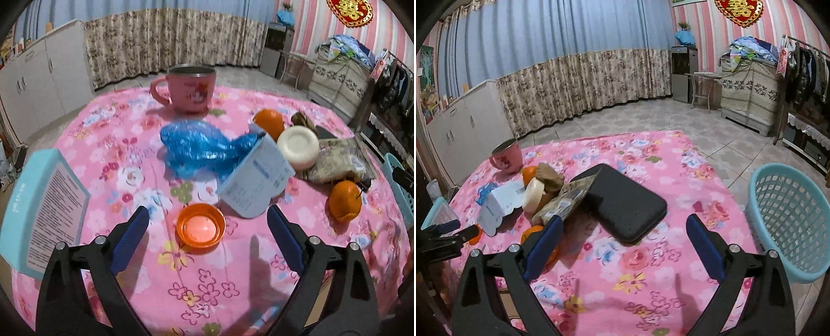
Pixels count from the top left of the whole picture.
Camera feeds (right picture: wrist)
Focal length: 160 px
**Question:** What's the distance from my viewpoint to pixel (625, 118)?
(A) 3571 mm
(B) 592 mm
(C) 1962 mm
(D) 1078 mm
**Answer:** C

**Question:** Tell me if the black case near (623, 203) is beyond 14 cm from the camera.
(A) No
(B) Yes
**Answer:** B

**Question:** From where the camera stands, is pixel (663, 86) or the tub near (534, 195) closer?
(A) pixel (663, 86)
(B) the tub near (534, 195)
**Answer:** B

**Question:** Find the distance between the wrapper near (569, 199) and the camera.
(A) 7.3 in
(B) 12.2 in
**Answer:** A

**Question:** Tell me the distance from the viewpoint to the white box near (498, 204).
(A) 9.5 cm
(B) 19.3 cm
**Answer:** B

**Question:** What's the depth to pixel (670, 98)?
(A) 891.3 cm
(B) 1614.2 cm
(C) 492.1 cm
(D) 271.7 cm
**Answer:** D

